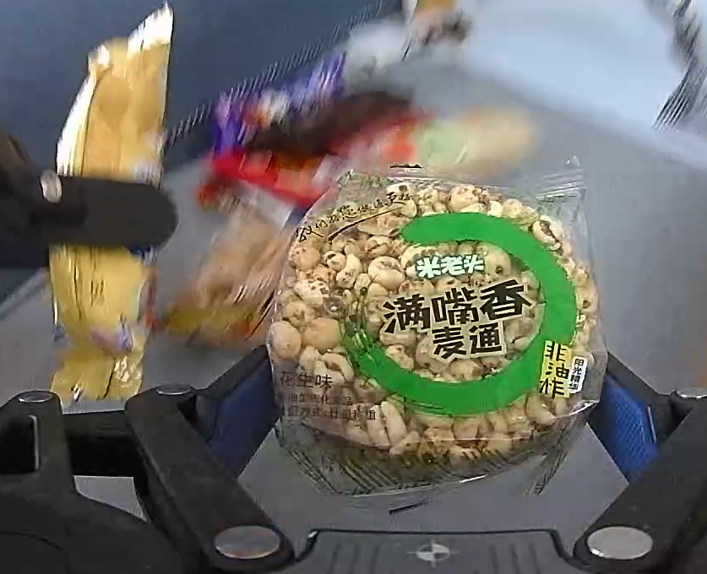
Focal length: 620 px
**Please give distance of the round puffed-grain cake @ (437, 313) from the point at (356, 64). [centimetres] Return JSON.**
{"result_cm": 40.4}

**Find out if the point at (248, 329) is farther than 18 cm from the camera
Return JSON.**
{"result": true}

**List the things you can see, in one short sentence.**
I can see a clear packet of puffed grain, a yellow packet, several blurry colourful packets, a grey surface and black gripper parts.

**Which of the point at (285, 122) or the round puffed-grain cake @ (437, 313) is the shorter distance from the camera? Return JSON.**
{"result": "round puffed-grain cake @ (437, 313)"}

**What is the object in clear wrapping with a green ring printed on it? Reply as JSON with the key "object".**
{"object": "packaged puffed-grain snack"}

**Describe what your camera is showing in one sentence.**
A clear snack packet with a green ring sits between the black and blue fingers of my gripper, with other colourful packets blurred on a grey surface behind it.

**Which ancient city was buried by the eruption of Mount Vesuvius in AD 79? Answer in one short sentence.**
Pompeii was buried by that eruption, along with nearby Herculaneum.

